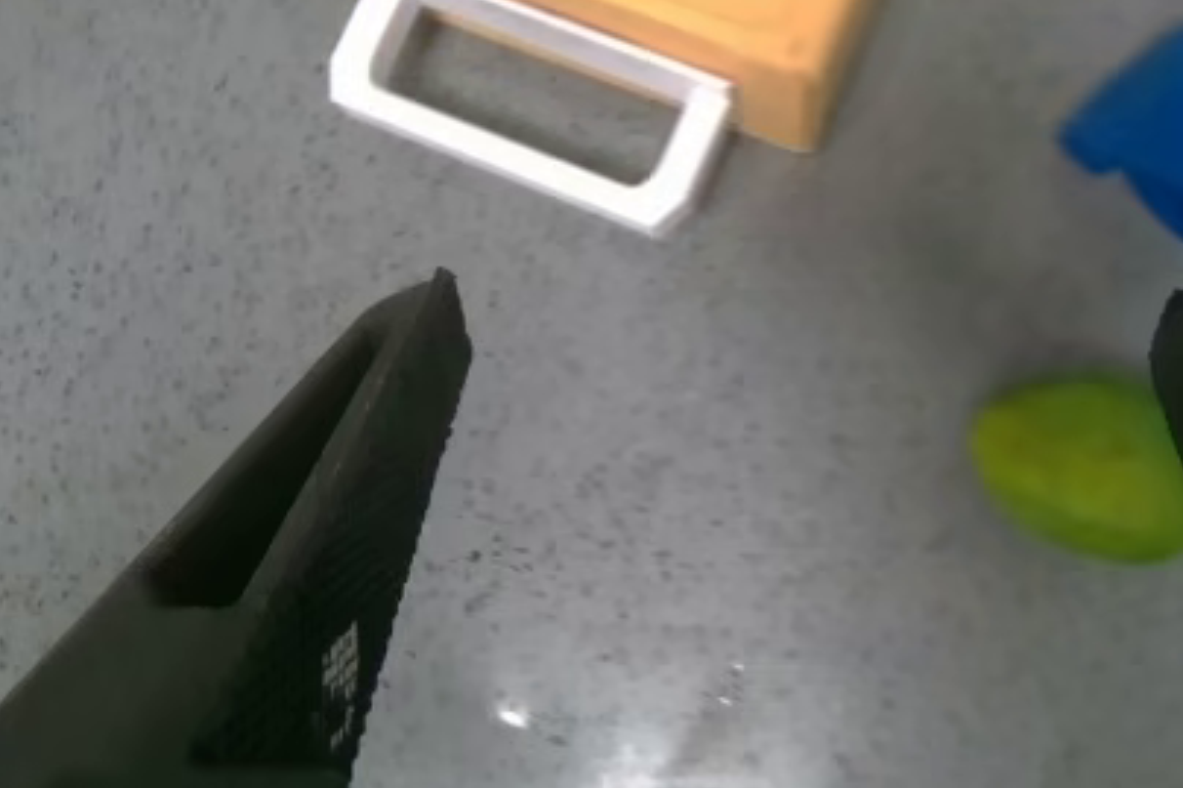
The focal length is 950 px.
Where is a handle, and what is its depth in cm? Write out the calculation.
Position in the image: (648, 203)
Endpoints: (350, 25), (710, 166)
Apparent size = √((710 - 350)² + (166 - 25)²) = 387 px
Real size ≈ 14.7 cm
Depth = focal length · real size / apparent size = 950 · 14.7 / 387 = 36.1 cm
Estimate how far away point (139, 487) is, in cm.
37.5
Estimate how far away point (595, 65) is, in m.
0.361
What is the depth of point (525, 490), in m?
0.367
